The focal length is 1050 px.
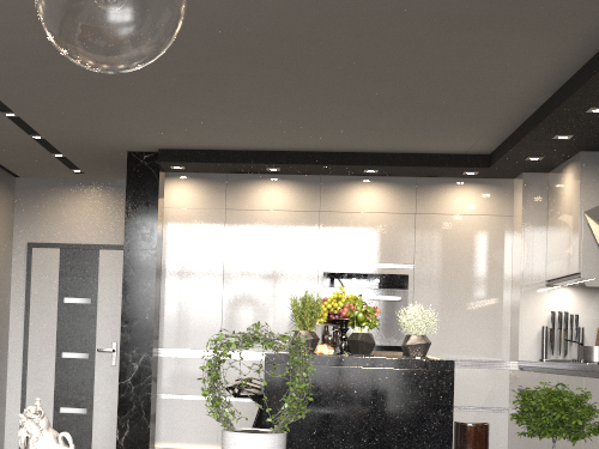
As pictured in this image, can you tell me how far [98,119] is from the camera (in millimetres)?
6894

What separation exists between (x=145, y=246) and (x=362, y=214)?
1714 millimetres

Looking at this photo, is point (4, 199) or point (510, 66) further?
point (4, 199)

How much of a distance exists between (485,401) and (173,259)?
104 inches

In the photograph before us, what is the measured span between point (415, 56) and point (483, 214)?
317 centimetres

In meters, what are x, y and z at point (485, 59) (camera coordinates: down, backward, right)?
(-0.81, -5.41, 0.91)

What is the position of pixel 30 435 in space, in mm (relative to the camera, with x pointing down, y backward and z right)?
(696, -3361, -887)

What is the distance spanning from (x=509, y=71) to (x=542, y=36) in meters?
0.61

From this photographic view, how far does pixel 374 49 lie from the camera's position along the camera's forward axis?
17.2ft

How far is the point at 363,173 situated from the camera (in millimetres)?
8227

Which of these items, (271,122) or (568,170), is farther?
(568,170)

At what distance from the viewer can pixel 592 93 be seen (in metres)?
5.68

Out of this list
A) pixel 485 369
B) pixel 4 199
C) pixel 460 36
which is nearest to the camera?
pixel 460 36

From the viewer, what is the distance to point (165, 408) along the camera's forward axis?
8.13 metres

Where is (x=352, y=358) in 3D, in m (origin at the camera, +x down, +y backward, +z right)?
(0.65, -5.06, 0.25)

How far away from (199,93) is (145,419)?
281 cm

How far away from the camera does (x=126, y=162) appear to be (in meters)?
8.51

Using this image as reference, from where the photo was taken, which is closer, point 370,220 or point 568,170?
point 568,170

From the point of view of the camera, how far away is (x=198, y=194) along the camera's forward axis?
27.3 ft

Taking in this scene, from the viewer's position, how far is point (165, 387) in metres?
8.15

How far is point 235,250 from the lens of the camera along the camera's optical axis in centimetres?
828

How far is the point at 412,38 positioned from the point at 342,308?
141cm

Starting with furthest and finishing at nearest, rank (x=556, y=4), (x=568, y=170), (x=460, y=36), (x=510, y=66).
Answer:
(x=568, y=170)
(x=510, y=66)
(x=460, y=36)
(x=556, y=4)
